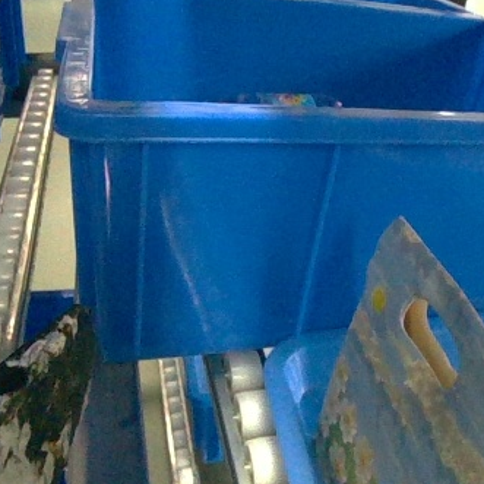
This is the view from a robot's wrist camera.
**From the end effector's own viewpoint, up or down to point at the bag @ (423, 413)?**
Down

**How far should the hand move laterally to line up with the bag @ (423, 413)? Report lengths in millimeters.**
45 mm to the right

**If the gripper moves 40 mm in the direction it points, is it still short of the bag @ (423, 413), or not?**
Yes

